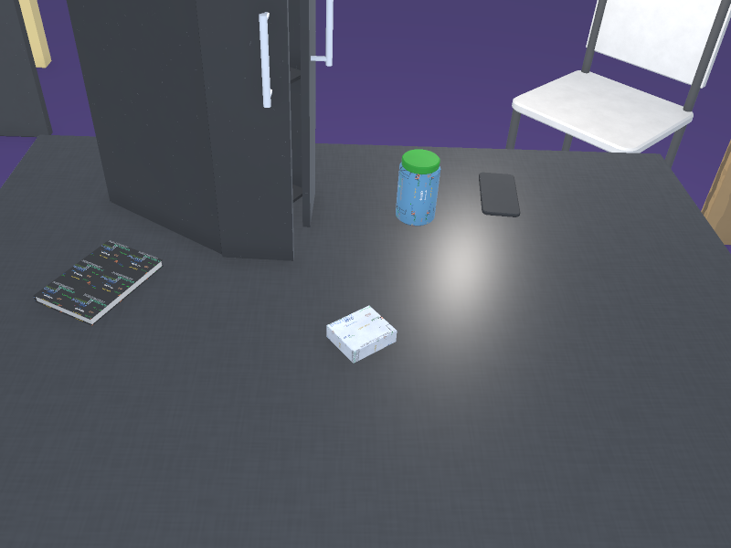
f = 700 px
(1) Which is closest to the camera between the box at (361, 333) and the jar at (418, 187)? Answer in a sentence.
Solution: The nearer one is the box.
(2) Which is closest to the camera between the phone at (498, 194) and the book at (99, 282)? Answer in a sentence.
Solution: The nearer one is the book.
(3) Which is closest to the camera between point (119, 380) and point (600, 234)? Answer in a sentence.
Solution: The nearer one is point (119, 380).
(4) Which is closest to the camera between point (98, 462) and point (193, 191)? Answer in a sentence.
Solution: The nearer one is point (98, 462).
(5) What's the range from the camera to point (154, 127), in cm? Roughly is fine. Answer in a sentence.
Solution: It's 117 cm away.
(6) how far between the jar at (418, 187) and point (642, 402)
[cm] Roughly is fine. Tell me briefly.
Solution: Estimated: 54 cm.
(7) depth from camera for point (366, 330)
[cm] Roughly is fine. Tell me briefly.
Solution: Depth: 108 cm.
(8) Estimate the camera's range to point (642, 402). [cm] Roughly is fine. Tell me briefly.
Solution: 103 cm, roughly.
